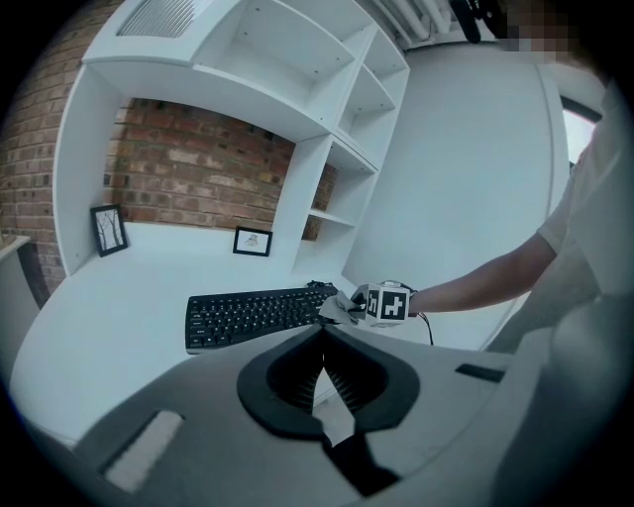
Are the camera and point x=260, y=120 separated by more than 100 centimetres? True or false?
False.
Give me the depth of point x=266, y=274. Give it in centimetres.
51.4 centimetres.
Who is nearer to the camera, point x=248, y=262 or point x=347, y=152?
Point x=347, y=152.
Give me the range from the camera to point x=255, y=168. Give it in centimetres.
57.1 centimetres.
Find the depth of point x=186, y=191. Give it in centimetres.
44.8 centimetres.
